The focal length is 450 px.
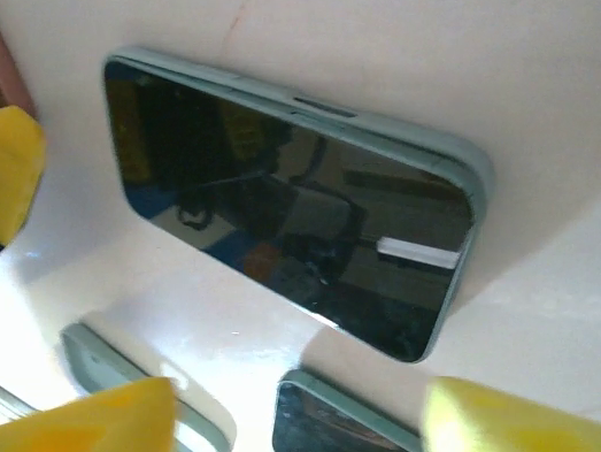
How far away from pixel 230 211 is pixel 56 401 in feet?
1.34

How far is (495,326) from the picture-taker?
0.14 metres

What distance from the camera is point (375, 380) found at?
0.603 feet

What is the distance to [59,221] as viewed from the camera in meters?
0.27

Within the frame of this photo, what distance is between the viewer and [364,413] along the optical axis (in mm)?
187

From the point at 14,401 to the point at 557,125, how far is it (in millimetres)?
681

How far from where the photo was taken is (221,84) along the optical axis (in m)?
0.15

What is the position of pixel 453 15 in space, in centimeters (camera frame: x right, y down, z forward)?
(3.8, -5.2, 11.2)

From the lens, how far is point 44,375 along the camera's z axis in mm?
434

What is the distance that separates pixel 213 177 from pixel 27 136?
3.47 inches

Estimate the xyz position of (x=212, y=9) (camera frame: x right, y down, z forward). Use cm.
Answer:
(-2.9, -7.1, 14.9)

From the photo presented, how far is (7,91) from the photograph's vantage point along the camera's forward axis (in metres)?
0.22

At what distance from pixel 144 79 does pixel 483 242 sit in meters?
0.13

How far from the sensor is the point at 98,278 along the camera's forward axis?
0.915 feet

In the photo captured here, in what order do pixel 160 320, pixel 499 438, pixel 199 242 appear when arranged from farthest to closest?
pixel 160 320
pixel 199 242
pixel 499 438

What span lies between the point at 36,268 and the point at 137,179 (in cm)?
19.2

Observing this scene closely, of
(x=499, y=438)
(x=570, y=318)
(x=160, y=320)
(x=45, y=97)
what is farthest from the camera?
(x=160, y=320)

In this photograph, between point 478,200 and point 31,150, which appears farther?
point 31,150

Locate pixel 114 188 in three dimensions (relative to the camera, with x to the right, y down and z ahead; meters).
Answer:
(-0.093, -0.019, 0.225)

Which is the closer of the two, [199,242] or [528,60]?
[528,60]

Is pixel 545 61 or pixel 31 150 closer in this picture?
pixel 545 61

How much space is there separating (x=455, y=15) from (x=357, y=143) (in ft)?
0.13

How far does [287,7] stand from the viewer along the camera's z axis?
0.14 m
